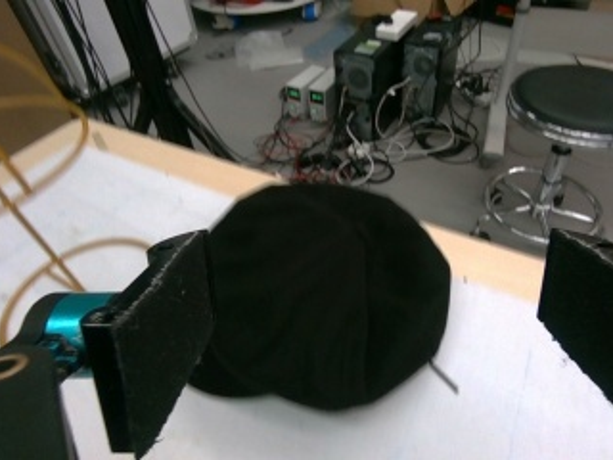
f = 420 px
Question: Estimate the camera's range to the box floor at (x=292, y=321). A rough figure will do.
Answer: not found

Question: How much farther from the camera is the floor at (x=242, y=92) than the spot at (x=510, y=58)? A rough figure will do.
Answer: about 59 centimeters

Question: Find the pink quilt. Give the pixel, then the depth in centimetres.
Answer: not found

